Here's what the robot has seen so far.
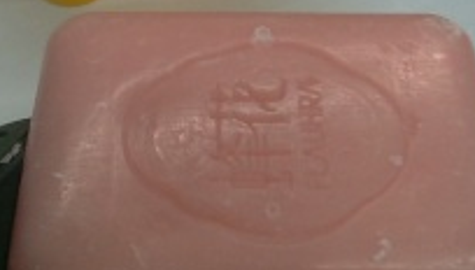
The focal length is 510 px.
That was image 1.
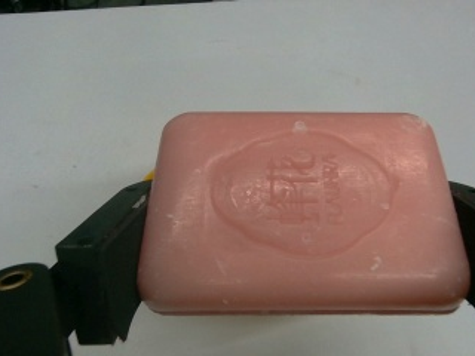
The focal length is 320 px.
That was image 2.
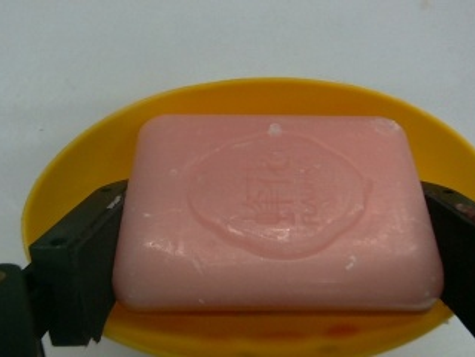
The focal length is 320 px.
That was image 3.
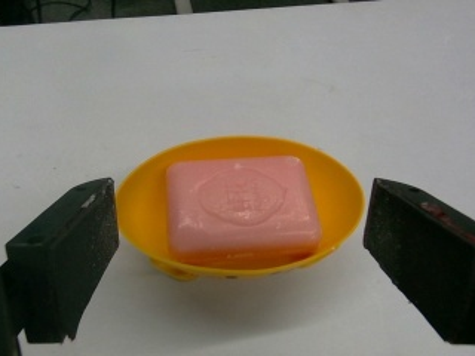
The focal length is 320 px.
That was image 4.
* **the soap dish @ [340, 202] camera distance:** 7.1 inches
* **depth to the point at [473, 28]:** 14.6 inches
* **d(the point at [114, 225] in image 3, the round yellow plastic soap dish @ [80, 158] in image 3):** 1.2 inches
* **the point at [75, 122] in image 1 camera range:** 3.0 inches
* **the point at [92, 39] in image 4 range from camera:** 11.3 inches
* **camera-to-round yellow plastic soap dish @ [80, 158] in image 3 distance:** 3.6 inches
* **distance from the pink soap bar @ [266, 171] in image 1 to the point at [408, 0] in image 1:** 5.5 inches
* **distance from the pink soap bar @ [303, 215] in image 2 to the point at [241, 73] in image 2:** 9.0 inches
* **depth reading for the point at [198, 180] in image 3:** 3.0 inches
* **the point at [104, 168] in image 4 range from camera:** 8.8 inches
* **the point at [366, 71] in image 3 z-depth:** 6.7 inches
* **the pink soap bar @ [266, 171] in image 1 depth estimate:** 2.9 inches
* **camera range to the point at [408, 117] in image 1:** 3.1 inches
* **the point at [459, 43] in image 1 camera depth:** 3.4 inches
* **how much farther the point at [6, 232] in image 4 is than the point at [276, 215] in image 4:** 1.2 inches
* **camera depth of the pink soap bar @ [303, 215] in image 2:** 2.9 inches
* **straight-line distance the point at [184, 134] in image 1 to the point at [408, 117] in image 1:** 1.4 inches
